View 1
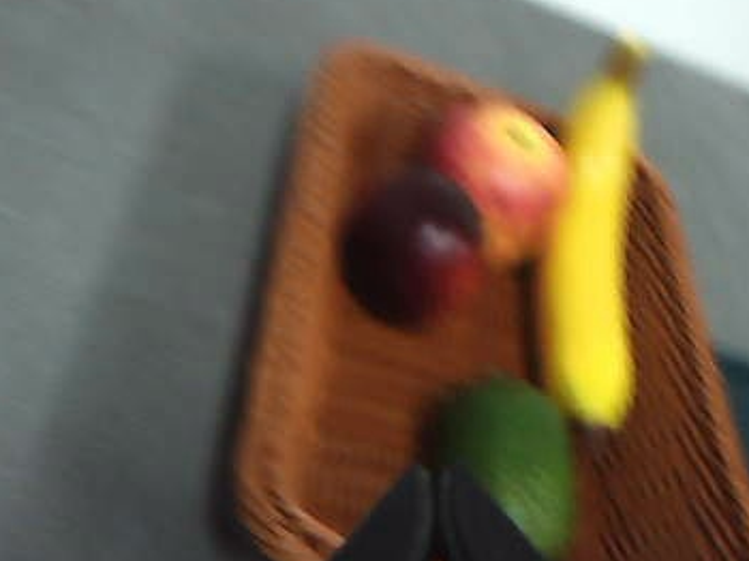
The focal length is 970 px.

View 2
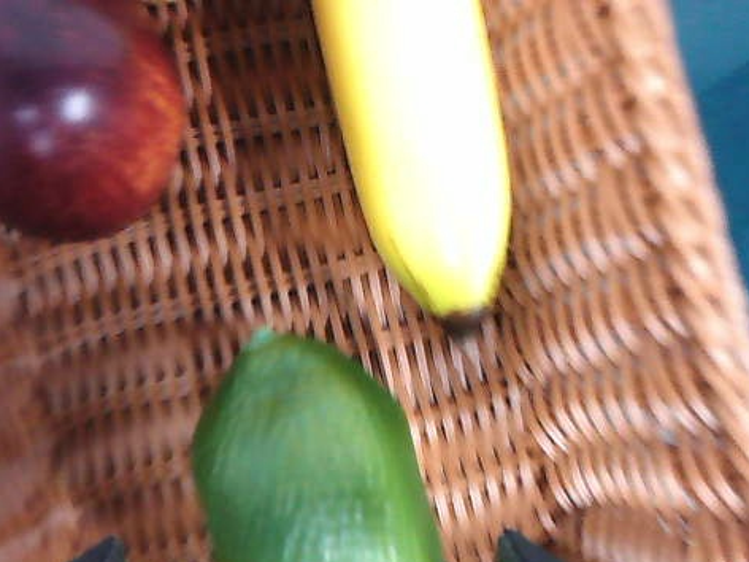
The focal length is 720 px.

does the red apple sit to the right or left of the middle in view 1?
Right.
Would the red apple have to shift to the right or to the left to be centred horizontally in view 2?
Right.
